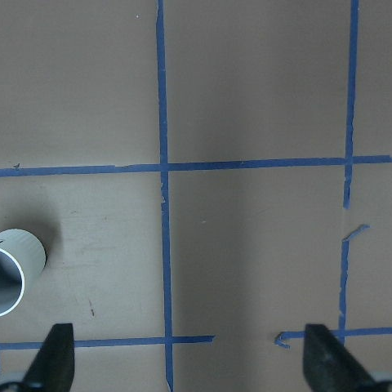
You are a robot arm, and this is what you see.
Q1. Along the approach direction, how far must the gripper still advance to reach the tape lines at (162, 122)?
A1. 33.1 centimeters.

